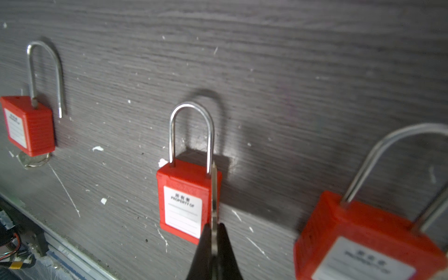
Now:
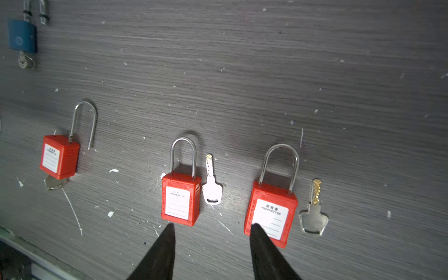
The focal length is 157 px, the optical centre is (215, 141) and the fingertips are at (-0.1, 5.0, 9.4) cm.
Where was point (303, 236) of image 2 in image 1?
out of view
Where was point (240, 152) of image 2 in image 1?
[303, 135]
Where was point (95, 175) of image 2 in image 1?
[78, 153]
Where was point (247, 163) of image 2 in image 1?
[315, 157]
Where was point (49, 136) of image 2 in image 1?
[6, 98]
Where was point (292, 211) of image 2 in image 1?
[426, 275]
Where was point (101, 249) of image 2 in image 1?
[101, 234]
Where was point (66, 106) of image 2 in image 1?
[22, 52]
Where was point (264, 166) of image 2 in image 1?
[363, 171]
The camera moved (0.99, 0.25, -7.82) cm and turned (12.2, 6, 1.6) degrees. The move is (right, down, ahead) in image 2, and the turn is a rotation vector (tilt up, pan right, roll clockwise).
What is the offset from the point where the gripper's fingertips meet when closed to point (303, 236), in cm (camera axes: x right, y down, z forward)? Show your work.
Match in image 1: out of view, so can't triangulate
Depth ≈ 15.5 cm
Right of the camera ≈ 8.8 cm
Down from the camera ≈ 8.9 cm
From the fingertips = (right, down, depth) − fingertips = (8.8, 8.9, 15.5) − (-0.1, 5.0, 9.4) = (8.9, 3.9, 6.1) cm
Between the fingers? no
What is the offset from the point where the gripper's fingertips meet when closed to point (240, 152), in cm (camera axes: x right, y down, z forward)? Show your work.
Match in image 1: (303, 135)
Lens distortion: small
With the camera's turn undone = (303, 135) rotated by (-12.2, -6, -1.6) degrees = (284, 166)
Shift in x = 284 − 240 = 44 px
Pixels from centre = 284 − 215 = 69 px
Depth = (focal length × move right − pixels from centre × move ahead) ÷ shift = (157 × 0.99 − 69 × (-7.82)) ÷ 44 = (155.43 − (-539.58)) ÷ 44 = 695.01 ÷ 44 = 15.8 cm
Right of the camera = (x − centre x) × depth ÷ focal length = (240 − 215) × 15.8 ÷ 157 = 2.5 cm
Down from the camera = (y − centre y) × depth ÷ focal length = (152 − 141) × 15.8 ÷ 157 = 1.1 cm
From the fingertips = (right, down, depth) − fingertips = (2.5, 1.1, 15.8) − (-0.1, 5.0, 9.4) = (2.6, -3.9, 6.4) cm
Between the fingers? no
